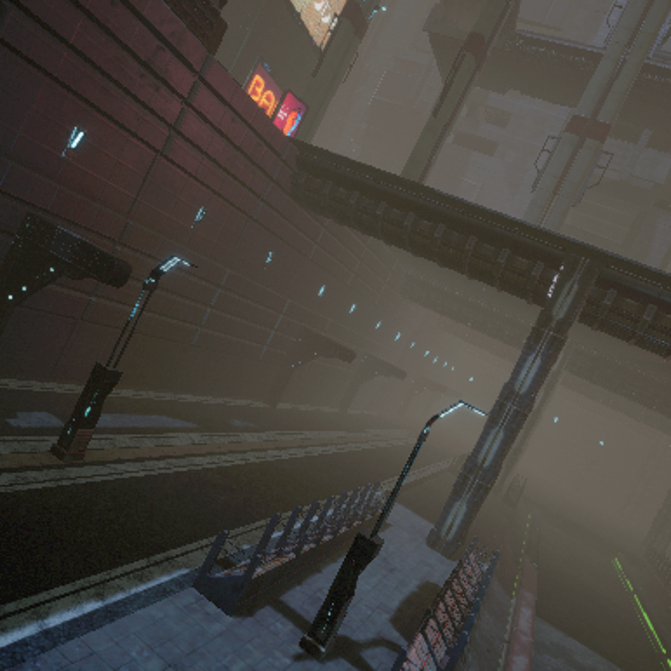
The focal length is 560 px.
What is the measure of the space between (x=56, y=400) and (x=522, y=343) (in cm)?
3110

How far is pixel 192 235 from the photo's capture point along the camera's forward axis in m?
21.3

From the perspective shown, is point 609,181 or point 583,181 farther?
point 609,181

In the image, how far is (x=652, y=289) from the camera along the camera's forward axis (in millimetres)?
18555

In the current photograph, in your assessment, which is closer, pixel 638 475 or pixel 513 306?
pixel 513 306

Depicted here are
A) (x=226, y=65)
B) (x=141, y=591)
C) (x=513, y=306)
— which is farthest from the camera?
(x=513, y=306)

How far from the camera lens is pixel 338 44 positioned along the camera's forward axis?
30.8m

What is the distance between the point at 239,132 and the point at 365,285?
59.0ft

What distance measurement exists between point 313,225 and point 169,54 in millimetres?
12327

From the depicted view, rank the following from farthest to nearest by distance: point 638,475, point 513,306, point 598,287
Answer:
point 638,475, point 513,306, point 598,287

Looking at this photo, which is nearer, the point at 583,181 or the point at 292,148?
the point at 292,148

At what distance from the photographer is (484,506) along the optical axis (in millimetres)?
32893

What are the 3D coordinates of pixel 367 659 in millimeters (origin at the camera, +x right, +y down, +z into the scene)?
(660, 6665, 11356)

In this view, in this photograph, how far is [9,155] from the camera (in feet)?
47.9

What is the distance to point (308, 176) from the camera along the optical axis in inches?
955

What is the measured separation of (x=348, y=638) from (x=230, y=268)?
16625 millimetres

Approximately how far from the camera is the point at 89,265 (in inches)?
555

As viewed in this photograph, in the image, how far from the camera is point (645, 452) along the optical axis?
6882cm

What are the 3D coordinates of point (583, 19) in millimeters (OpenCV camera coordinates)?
(21945, -27933, 49219)

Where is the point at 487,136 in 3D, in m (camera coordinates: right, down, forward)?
(13.80, -18.04, 50.44)

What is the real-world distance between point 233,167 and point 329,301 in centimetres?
1388

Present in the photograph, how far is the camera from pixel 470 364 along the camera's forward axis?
256 ft

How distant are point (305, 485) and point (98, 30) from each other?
15.6 metres
